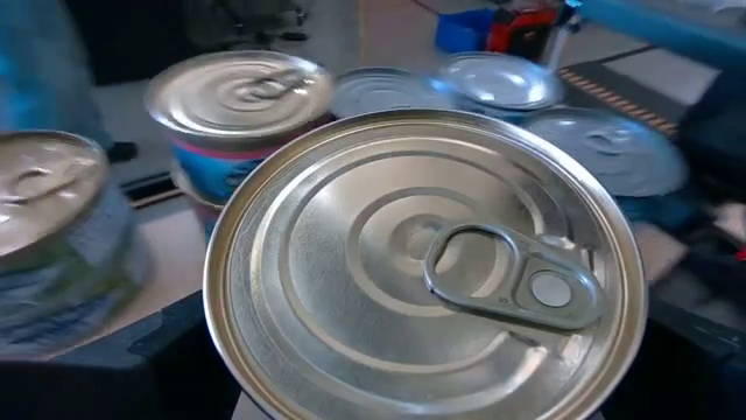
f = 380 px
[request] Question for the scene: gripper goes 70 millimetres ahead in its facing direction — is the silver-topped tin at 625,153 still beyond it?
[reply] Yes.
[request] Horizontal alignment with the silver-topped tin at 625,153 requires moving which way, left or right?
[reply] right
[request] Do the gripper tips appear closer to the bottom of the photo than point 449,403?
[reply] No.
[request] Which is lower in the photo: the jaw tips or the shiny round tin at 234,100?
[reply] The jaw tips.
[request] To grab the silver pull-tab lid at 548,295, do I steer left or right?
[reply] right
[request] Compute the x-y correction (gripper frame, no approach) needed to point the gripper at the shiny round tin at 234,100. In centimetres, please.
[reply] left: 7.9 and up: 4.4
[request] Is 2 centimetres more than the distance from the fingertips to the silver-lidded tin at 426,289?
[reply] No.
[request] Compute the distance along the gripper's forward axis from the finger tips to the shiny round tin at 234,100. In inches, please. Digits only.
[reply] 3.7
